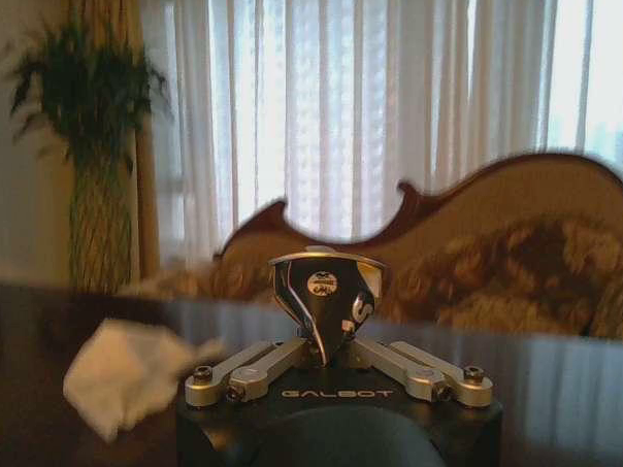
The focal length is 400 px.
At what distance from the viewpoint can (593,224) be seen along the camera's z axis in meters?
1.232

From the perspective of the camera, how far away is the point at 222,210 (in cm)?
257.1

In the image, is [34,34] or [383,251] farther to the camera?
[34,34]

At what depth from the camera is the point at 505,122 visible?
205.2cm

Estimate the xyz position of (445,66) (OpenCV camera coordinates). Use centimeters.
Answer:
(68.8, -86.4, 210.0)

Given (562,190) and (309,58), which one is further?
(309,58)

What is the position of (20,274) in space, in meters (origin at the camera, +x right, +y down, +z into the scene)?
(-1.740, 0.246, 2.349)

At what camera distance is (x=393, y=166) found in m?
2.227

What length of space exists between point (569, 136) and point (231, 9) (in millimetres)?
1982

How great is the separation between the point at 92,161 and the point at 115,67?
1.471 ft

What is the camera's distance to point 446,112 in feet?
6.964

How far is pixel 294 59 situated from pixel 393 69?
0.570 metres

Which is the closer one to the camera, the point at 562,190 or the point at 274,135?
the point at 562,190

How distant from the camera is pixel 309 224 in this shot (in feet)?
7.861

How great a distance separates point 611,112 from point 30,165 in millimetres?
3163

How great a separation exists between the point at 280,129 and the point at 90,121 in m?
1.008

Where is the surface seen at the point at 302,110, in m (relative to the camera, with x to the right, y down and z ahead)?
(-0.052, -0.710, 2.342)

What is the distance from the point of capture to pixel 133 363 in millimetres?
283

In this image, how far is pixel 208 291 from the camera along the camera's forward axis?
1599 mm

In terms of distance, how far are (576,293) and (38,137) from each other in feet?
9.406

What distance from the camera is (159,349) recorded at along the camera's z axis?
0.310 metres
